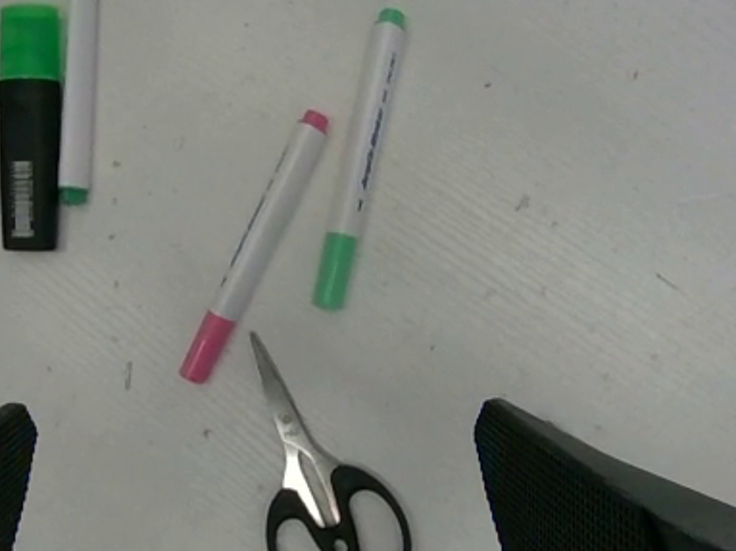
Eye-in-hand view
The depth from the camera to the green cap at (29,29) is 319 mm.
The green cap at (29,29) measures 25 mm across.
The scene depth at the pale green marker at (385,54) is 303 mm.
